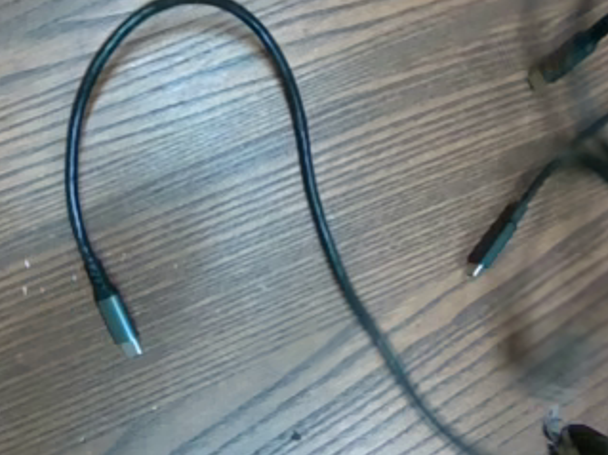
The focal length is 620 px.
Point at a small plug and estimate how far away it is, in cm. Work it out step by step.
Position in the image: (496, 237)
Opposite edges: (469, 275), (520, 204)
Apparent size = √((520 - 469)² + (275 - 204)²) = 87 px
Actual size ≈ 4.0 cm
Depth = focal length × actual size / apparent size = 620 × 4.0 / 87 = 28.5 cm
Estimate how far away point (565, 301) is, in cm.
29.3
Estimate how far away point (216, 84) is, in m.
0.261
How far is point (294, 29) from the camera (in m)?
0.265
